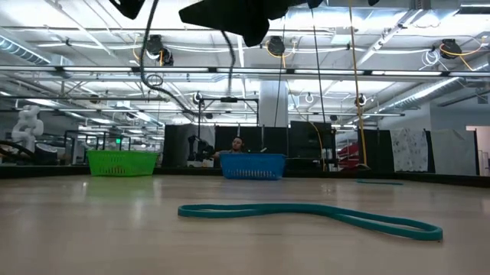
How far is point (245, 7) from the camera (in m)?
0.274
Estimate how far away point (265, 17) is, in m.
0.297
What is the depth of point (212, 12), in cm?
25.9
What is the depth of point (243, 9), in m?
0.270
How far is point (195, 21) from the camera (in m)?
0.257
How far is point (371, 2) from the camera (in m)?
0.275
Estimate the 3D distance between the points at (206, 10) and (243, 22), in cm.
4.1
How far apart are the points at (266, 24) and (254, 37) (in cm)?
2.0
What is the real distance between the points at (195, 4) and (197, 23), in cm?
1.7
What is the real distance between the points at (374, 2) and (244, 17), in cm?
14.3
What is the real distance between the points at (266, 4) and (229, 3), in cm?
4.1
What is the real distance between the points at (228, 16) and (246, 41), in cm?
5.6
